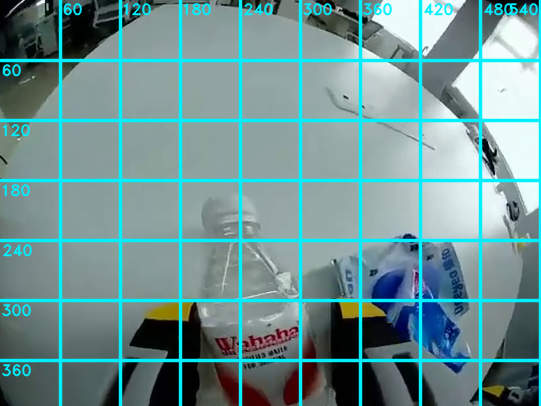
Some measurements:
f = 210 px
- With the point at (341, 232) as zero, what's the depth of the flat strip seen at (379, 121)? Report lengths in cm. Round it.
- The gap is 13 centimetres.
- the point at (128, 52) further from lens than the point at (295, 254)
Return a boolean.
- True
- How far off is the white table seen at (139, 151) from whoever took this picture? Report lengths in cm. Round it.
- 16 centimetres or so.
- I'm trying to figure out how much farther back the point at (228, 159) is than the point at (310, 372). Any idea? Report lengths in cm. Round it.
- It's 10 centimetres farther away.
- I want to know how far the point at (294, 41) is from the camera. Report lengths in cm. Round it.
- Looks like 39 centimetres.
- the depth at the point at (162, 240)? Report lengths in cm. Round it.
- The point at (162, 240) sits about 13 centimetres away.
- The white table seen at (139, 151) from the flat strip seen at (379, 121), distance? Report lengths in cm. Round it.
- Around 35 centimetres, point to point.
